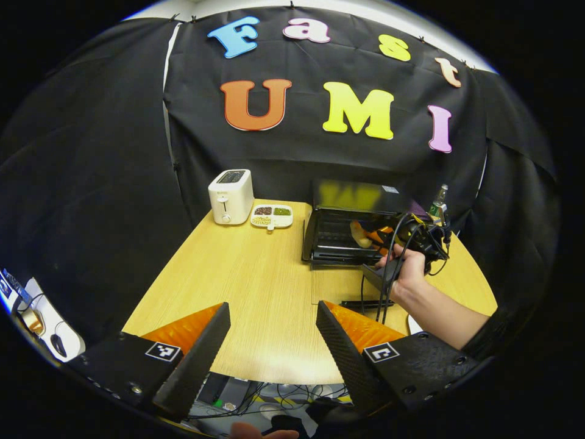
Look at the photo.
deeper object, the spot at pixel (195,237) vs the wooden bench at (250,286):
the spot at pixel (195,237)
